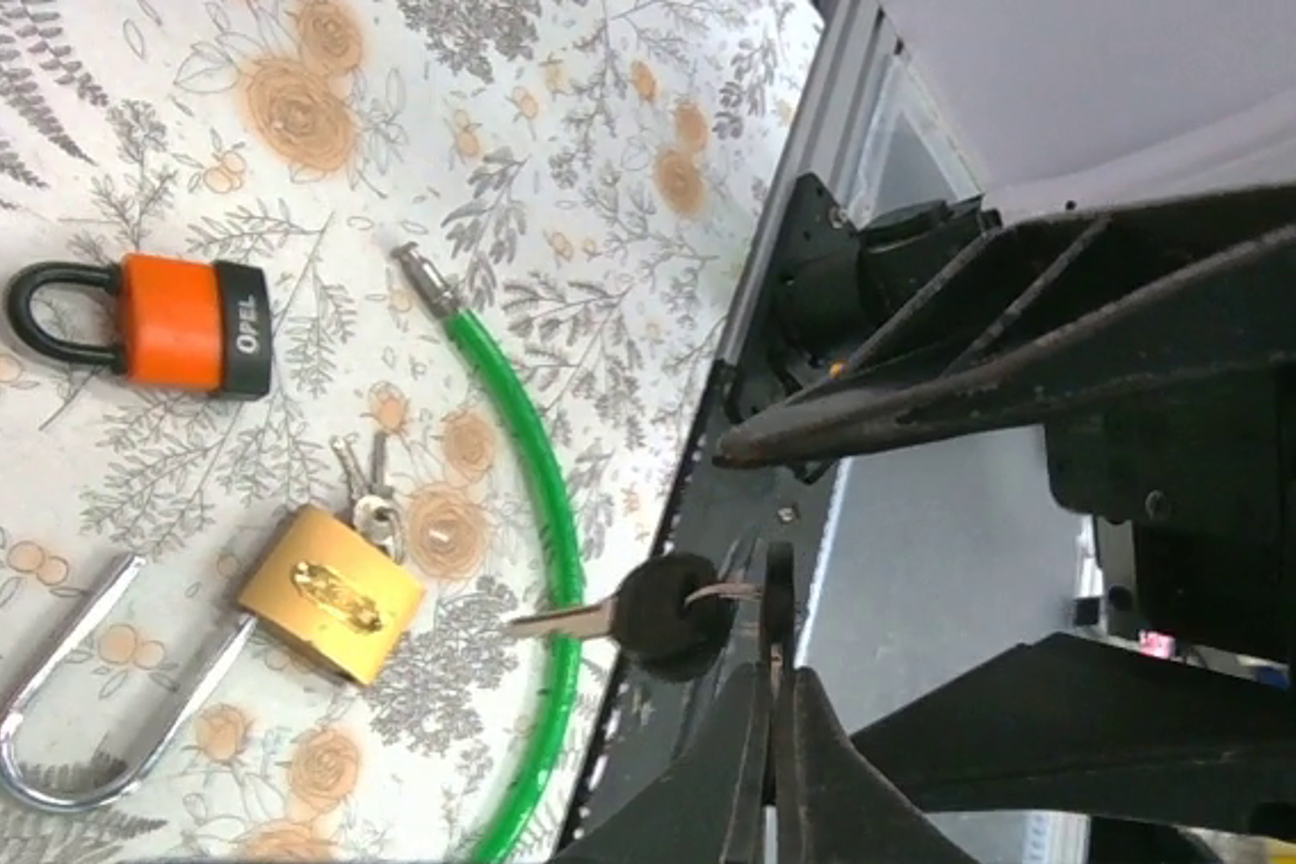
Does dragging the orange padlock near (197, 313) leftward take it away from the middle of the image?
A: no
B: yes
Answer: B
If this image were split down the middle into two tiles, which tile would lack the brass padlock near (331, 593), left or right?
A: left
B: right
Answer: B
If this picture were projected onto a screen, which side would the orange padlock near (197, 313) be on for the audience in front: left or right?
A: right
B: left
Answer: B
